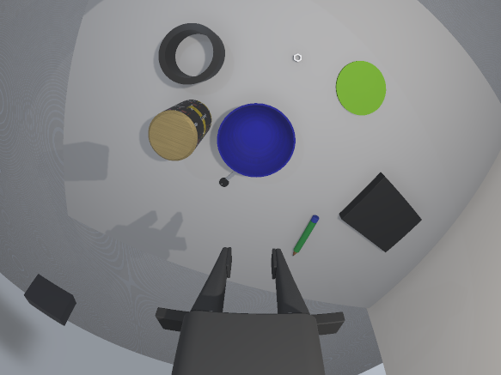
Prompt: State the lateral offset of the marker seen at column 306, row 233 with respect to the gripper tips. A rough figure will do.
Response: 12 centimeters right

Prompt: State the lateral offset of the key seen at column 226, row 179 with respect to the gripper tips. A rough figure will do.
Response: 5 centimeters left

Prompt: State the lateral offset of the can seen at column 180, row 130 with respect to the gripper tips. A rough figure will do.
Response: 10 centimeters left

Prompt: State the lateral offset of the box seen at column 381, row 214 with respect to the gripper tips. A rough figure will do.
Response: 29 centimeters right

